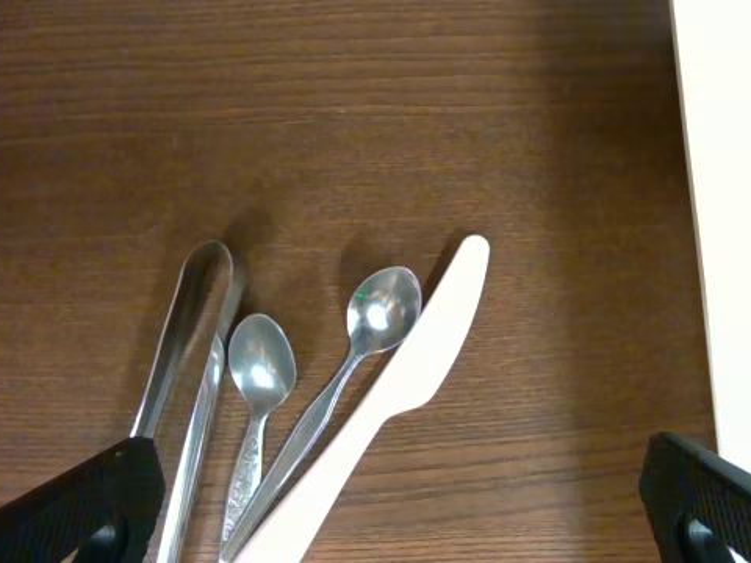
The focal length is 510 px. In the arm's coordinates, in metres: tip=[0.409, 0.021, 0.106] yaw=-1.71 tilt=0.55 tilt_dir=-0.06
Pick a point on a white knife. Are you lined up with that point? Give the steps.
White knife: at (409, 382)
Spot straight below the gripper: (414, 391)
Offset right in the picture ≈ -0.002 m
Offset up in the picture ≈ 0.004 m
Picture right, in the arm's axes = (cos(yaw), sin(yaw)) = (cos(-1.71), sin(-1.71)) = (-0.139, -0.990)
Picture up, in the arm's axes = (-sin(yaw), cos(yaw)) = (0.990, -0.139)
Move = offset right × picture right + offset up × picture up = -0.002 × (-0.139, -0.990) + 0.004 × (0.990, -0.139) = (0.004, 0.001) m
New position = tip + move = (0.409, 0.021) + (0.004, 0.001) = (0.413, 0.022) m
Distance to move = √(0.004² + 0.001²) = 0.004 m
Lined up (within 0.02 m)? 0.004 < 0.02, so yes
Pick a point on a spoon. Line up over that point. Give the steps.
Spoon: at (258, 354)
Spot straight below the gripper: (414, 391)
Offset right in the picture ≈ -0.059 m
Offset up in the picture ≈ 0.015 m
Picture right, in the arm's axes = (cos(yaw), sin(yaw)) = (cos(-1.71), sin(-1.71)) = (-0.139, -0.990)
Picture up, in the arm's axes = (-sin(yaw), cos(yaw)) = (0.990, -0.139)
Move = offset right × picture right + offset up × picture up = -0.059 × (-0.139, -0.990) + 0.015 × (0.990, -0.139) = (0.023, 0.056) m
New position = tip + move = (0.409, 0.021) + (0.023, 0.056) = (0.432, 0.077) m
Distance to move = √(0.023² + 0.056²) = 0.061 m
Already lined up (within 0.02 m)? 0.061 ≥ 0.02, so no
